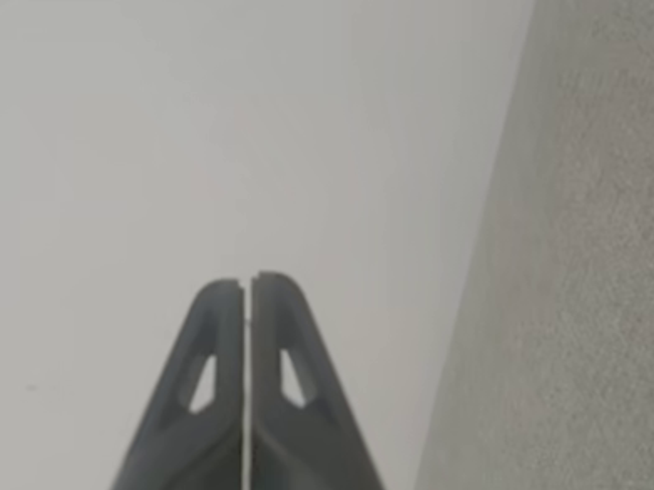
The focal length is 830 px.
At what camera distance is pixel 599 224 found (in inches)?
11.81

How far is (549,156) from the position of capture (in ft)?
1.153

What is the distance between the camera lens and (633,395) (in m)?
0.277

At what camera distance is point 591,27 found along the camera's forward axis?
12.28 inches

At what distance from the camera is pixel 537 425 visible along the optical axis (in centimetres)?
35.5

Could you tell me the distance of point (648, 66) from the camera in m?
0.267

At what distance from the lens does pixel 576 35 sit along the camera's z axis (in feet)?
1.064
